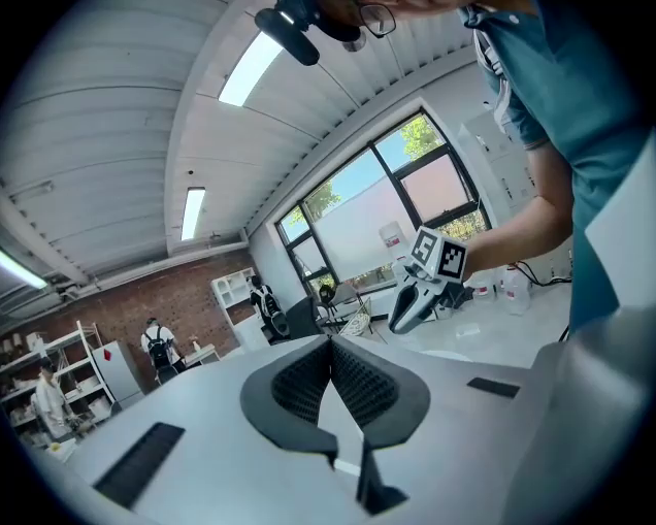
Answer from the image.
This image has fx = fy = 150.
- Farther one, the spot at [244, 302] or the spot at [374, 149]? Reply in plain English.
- Out of the spot at [244, 302] and the spot at [374, 149], the one further from the camera is the spot at [244, 302].
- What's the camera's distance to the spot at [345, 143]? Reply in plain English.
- By my estimate, the spot at [345, 143] is 2.36 meters from the camera.
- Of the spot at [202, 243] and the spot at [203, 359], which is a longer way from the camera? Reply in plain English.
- Between the spot at [202, 243] and the spot at [203, 359], the more distant from the lens is the spot at [202, 243].
